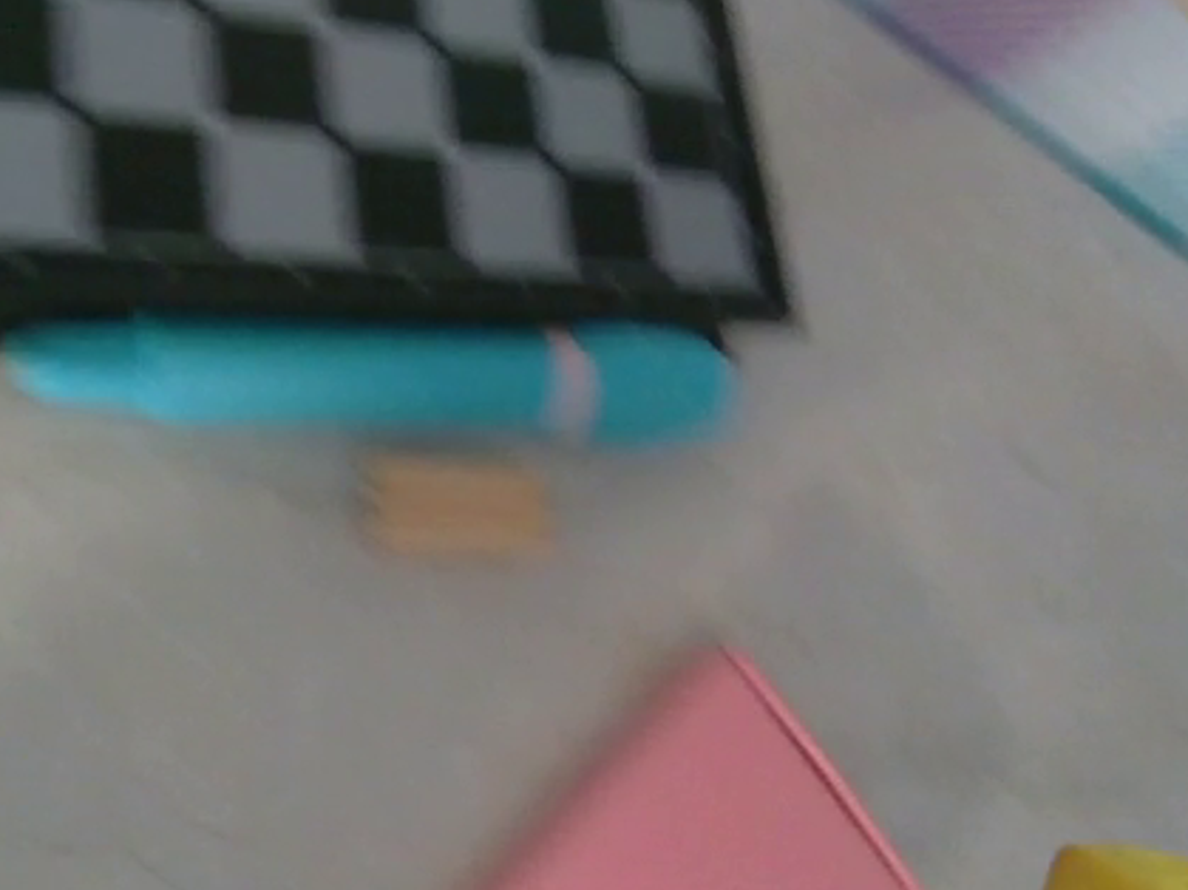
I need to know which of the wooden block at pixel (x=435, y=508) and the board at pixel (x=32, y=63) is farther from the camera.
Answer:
the wooden block
